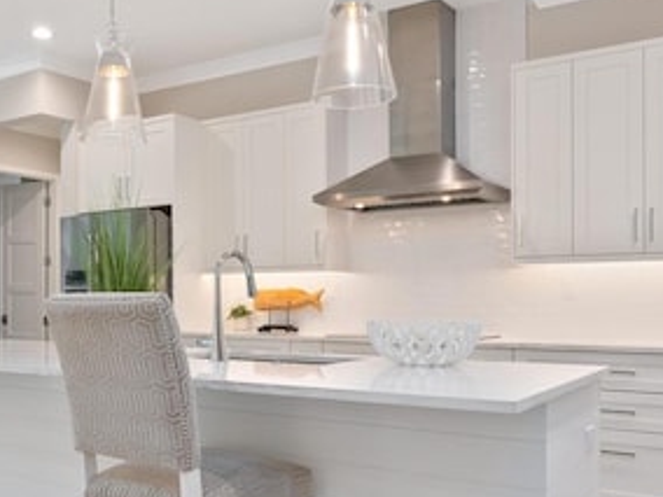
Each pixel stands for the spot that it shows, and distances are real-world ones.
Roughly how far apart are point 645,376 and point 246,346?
2.17 meters

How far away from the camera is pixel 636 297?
4508 mm

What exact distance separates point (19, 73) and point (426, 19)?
9.35 feet

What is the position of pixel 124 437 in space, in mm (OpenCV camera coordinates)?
(-522, 478, 1962)

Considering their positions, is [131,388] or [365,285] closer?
[131,388]

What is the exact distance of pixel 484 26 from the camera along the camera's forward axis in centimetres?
494

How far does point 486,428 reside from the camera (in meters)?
2.09

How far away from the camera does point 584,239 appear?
429cm

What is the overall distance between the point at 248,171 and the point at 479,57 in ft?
5.12

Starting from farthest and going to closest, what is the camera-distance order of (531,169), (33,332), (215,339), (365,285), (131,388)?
(33,332) > (365,285) > (531,169) > (215,339) > (131,388)

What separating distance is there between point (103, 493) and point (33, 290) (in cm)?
502

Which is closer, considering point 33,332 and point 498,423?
point 498,423

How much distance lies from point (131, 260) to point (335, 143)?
2765 millimetres

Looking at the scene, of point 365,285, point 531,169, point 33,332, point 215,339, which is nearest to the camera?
point 215,339

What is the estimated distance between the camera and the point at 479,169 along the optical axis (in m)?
4.89

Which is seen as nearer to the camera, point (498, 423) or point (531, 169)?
point (498, 423)

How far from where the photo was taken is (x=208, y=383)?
2079 mm

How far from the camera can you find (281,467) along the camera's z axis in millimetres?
2233

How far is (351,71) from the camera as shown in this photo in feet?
7.61

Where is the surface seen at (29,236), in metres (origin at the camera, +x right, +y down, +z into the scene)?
(-2.61, -0.10, 6.69)

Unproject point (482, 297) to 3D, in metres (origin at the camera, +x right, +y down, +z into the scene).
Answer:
(0.84, 0.30, 4.87)

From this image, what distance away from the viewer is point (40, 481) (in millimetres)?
2938

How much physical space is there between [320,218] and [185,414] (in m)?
3.29
